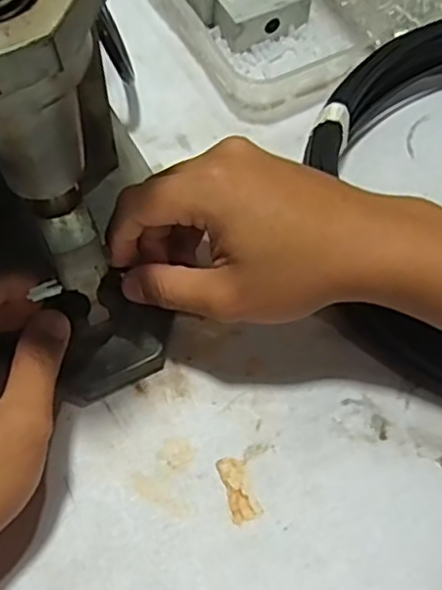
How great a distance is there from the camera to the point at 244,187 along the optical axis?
301 mm

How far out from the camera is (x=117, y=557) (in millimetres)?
327

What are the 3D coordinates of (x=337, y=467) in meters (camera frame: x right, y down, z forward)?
(0.060, 0.090, 0.353)

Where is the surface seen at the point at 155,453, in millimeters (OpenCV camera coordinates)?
(-35, 85, 355)

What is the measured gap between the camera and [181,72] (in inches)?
19.32

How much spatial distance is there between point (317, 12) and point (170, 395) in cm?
32.4

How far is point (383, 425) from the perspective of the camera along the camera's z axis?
0.366 m

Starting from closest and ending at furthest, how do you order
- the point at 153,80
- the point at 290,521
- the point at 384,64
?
1. the point at 290,521
2. the point at 384,64
3. the point at 153,80

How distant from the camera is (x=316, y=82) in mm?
487

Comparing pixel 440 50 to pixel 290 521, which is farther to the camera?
pixel 440 50

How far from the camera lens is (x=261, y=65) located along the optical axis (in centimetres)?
49.7

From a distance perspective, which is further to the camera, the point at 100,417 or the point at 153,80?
the point at 153,80

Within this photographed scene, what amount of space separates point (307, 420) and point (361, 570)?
0.258 feet

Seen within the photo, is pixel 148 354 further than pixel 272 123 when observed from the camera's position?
No

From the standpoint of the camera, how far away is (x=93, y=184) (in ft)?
1.379

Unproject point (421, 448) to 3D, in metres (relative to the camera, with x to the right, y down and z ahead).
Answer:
(0.105, 0.081, 0.360)

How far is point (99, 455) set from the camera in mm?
353

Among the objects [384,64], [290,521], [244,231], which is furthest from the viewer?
[384,64]

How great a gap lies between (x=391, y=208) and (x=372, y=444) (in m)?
0.128

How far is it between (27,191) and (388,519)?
23.6 cm

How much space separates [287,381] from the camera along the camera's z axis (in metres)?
0.380

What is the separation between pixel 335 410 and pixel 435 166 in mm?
191

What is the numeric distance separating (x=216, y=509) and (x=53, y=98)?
8.74 inches
